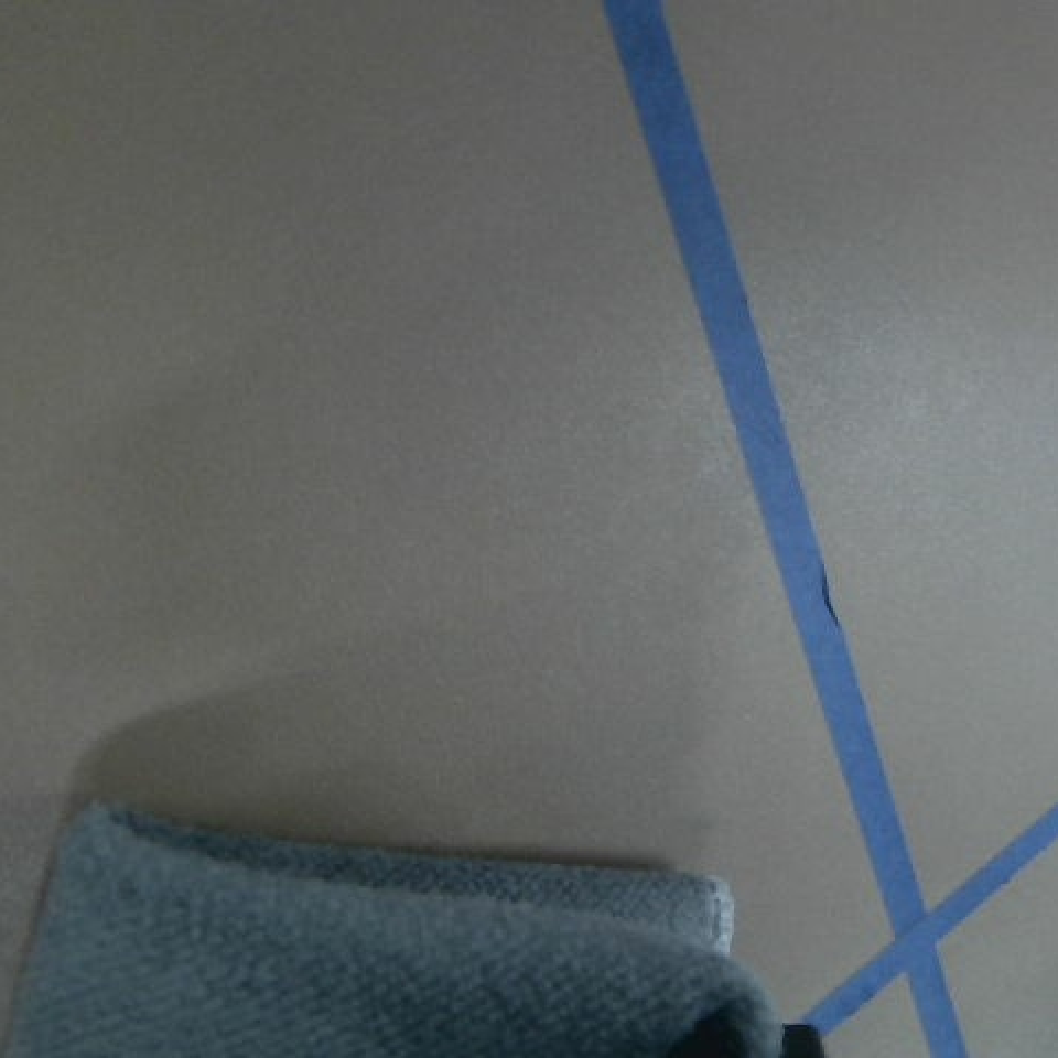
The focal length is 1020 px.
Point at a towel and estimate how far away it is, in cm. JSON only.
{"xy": [186, 942], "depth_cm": 15.3}
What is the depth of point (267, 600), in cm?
16.0
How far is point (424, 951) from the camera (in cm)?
16.2
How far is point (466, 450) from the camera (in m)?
0.171
